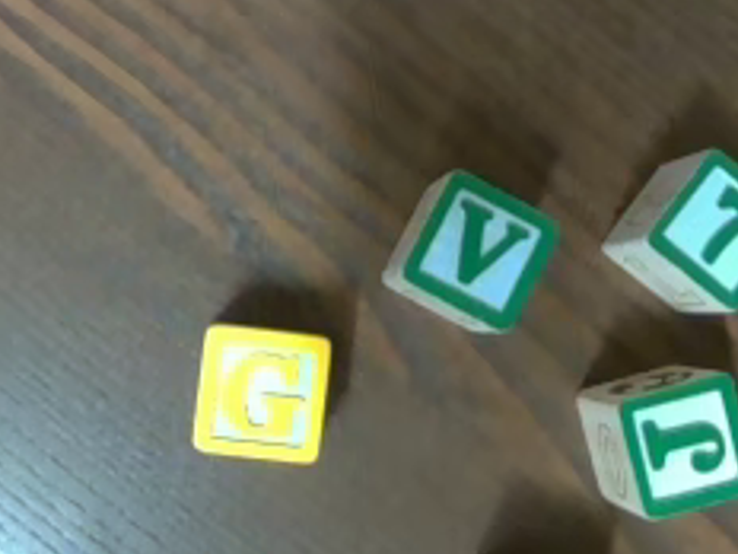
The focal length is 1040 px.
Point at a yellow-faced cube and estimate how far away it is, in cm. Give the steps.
Position in the image: (262, 380)
Endpoints: (254, 459), (270, 333)
Span in the image = sqrt((270 - 254)**2 + (459 - 333)**2) = 127 px
Actual span ~ 3.0 cm
Depth = focal length * actual span / span in the image = 1040 * 3.0 / 127 = 24.6 cm
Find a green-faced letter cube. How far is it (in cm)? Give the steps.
Position in the image: (666, 425)
Endpoints: (651, 374), (685, 510)
Span in the image = sqrt((685 - 651)**2 + (510 - 374)**2) = 140 px
Actual span ~ 3.4 cm
Depth = focal length * actual span / span in the image = 1040 * 3.4 / 140 = 25.3 cm
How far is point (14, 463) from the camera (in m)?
0.271
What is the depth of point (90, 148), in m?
0.275
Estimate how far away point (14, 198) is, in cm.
27.3
